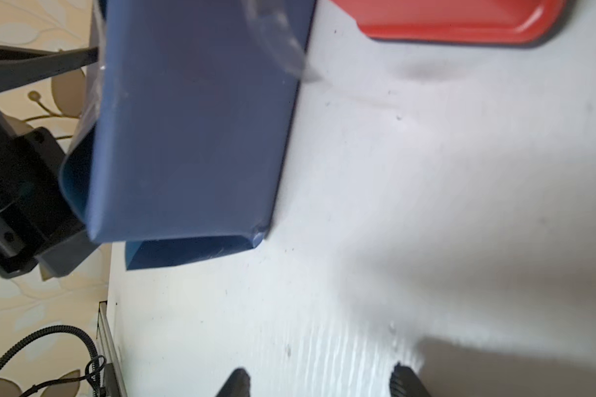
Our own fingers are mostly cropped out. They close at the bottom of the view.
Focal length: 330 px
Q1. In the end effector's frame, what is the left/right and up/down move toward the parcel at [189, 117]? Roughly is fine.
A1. Left: 49 millimeters and up: 58 millimeters.

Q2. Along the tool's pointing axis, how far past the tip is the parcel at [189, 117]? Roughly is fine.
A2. Approximately 63 millimeters.

